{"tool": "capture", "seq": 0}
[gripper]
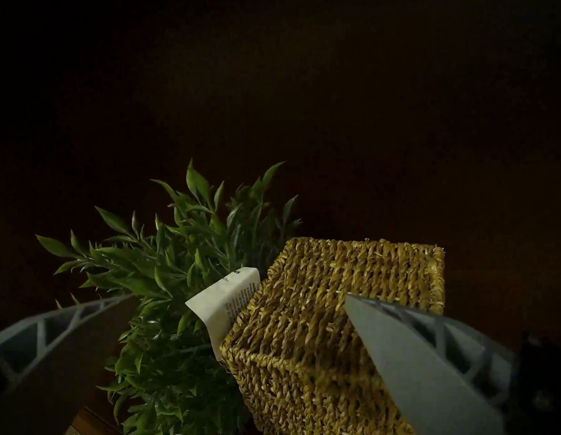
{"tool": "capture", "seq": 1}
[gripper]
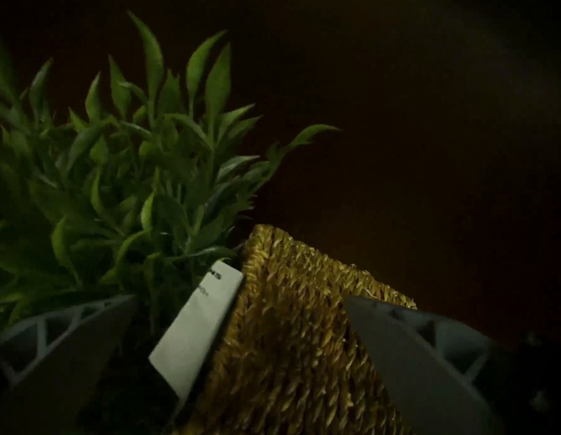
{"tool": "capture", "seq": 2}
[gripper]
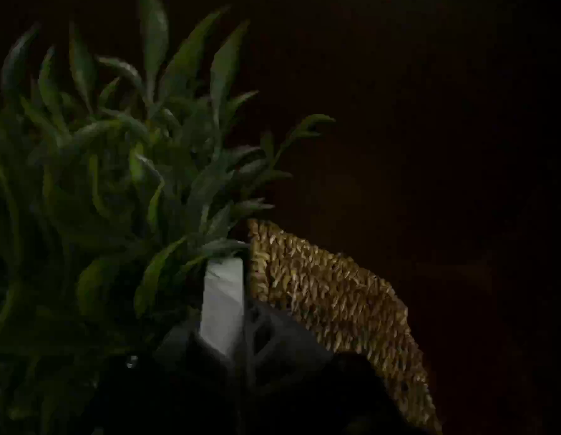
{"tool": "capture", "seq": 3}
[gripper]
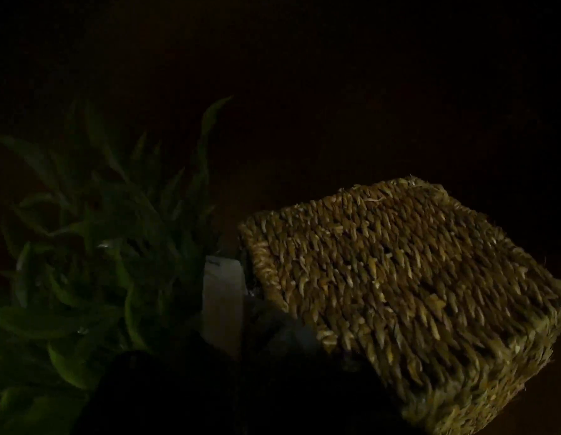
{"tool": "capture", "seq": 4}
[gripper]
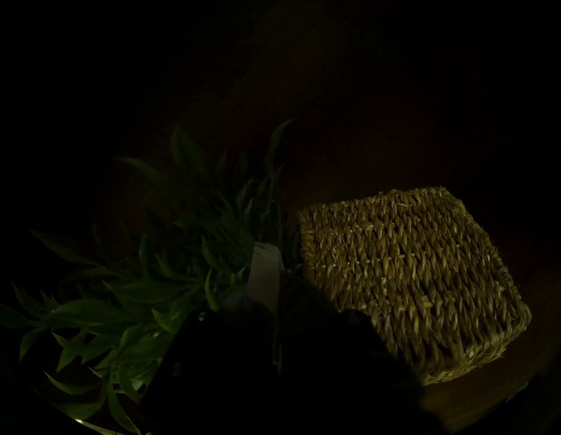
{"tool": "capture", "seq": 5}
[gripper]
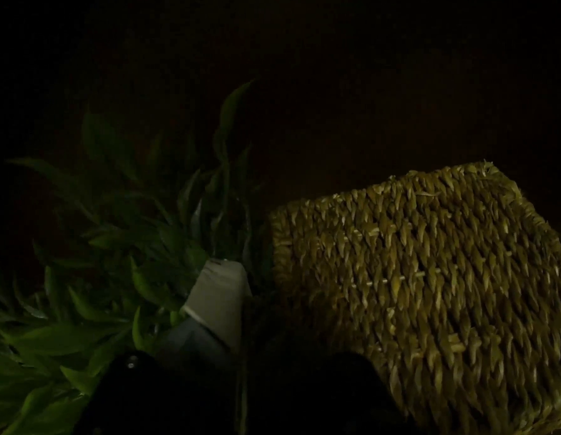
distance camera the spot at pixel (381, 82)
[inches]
approximately 10.8 inches
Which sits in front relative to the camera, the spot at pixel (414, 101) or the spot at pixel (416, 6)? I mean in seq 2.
the spot at pixel (416, 6)
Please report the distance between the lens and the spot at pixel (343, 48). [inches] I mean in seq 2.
approximately 8.9 inches
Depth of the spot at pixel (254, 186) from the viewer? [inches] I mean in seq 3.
approximately 12.0 inches
